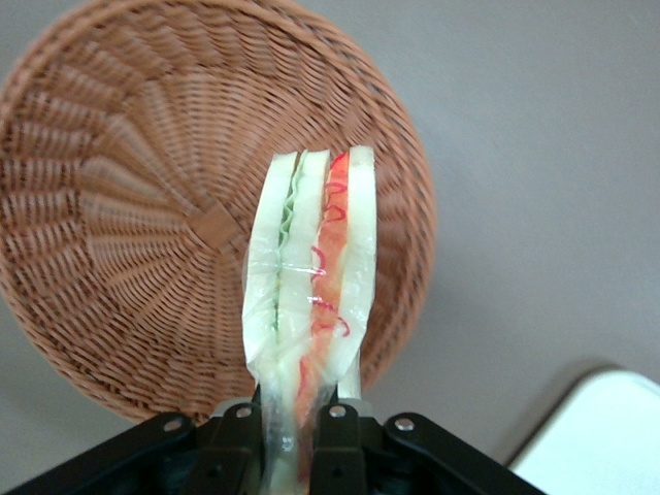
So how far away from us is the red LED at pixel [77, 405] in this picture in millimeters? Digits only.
No red LED in this image
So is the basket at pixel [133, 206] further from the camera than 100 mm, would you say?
Yes
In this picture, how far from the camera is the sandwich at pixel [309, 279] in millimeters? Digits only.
138
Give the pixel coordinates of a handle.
No handle in view
